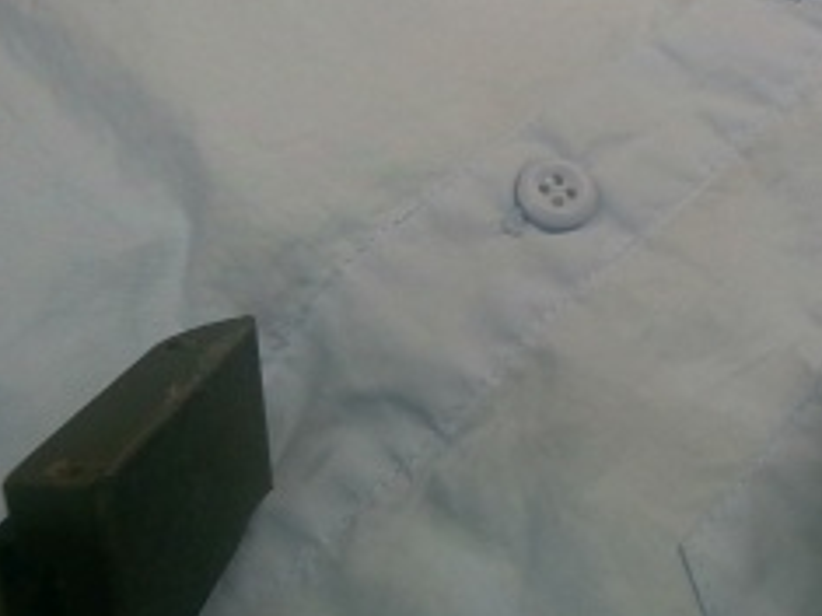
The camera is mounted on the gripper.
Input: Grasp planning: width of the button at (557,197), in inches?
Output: 0.6 in
